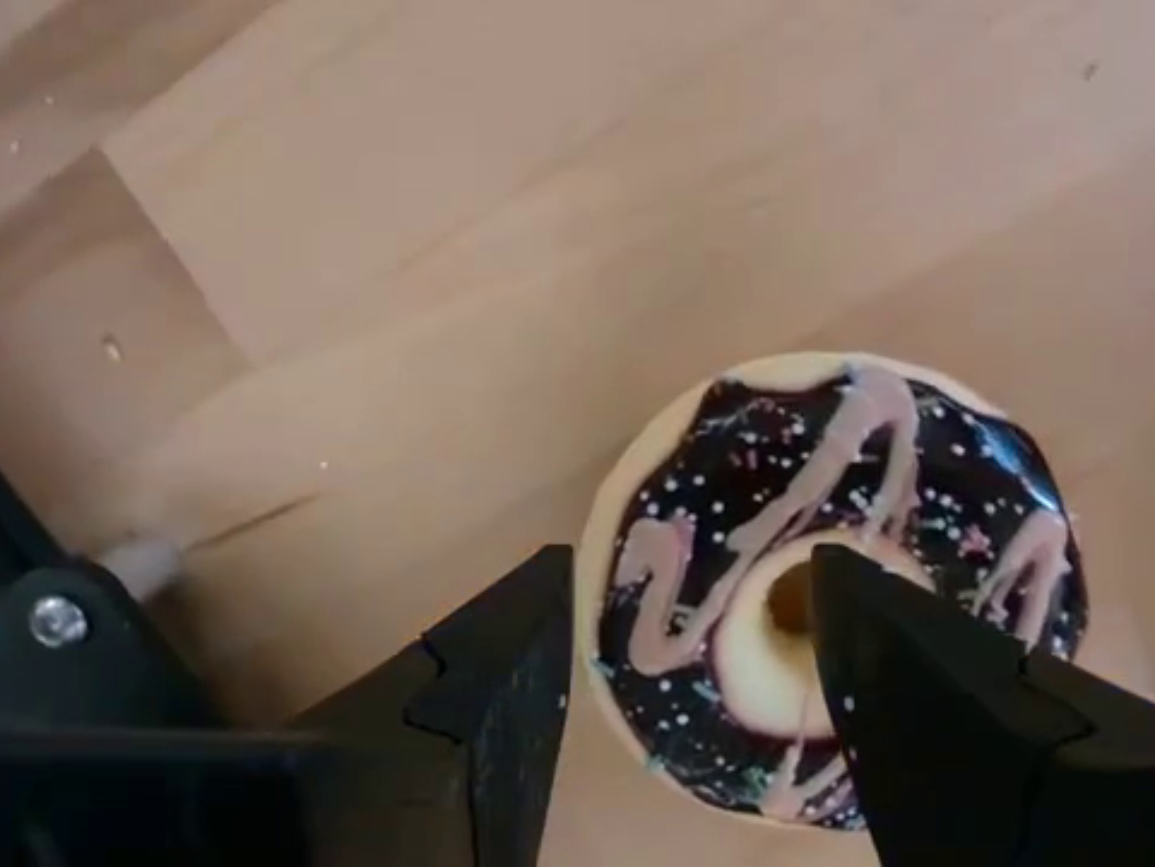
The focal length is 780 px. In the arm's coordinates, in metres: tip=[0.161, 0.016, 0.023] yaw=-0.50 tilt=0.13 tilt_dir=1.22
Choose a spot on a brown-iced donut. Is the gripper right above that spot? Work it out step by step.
Brown-iced donut: pixel (723, 518)
Where the gripper would land: (669, 579)
Error right in the picture ≈ 0.007 m
Error up in the picture ≈ 0.011 m
Picture right, in the arm's axes = (cos(yaw), sin(yaw)) = (cos(-0.50), sin(-0.50)) = (0.878, -0.479)
Picture up, in the arm's axes = (-sin(yaw), cos(yaw)) = (0.479, 0.878)
Move = error right × picture right + error up × picture up = 0.007 × (0.878, -0.479) + 0.011 × (0.479, 0.878) = (0.011, 0.006) m
Target = tip + move = (0.161, 0.016) + (0.011, 0.006) = (0.172, 0.022) m
Length of the move = √(0.011² + 0.006²) = 0.013 m
Lined up (within 0.02 m)? 0.013 < 0.02, so yes
